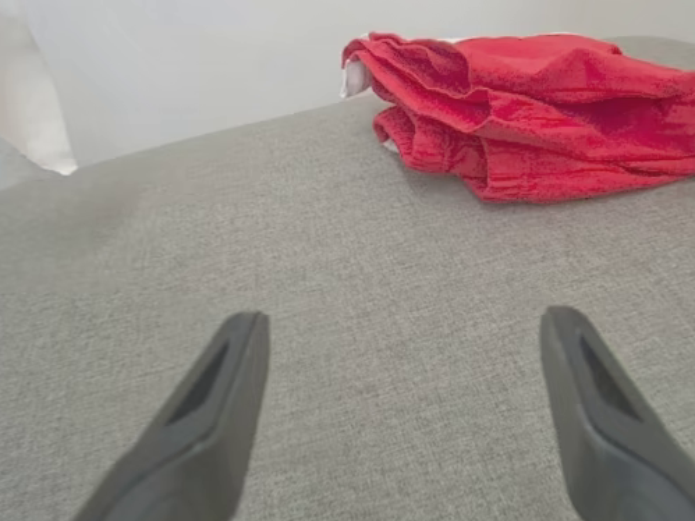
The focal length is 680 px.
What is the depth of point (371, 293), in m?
0.256
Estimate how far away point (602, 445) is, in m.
0.086
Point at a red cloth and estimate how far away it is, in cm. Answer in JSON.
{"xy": [535, 114], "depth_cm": 27.4}
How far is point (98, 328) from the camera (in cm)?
26.1
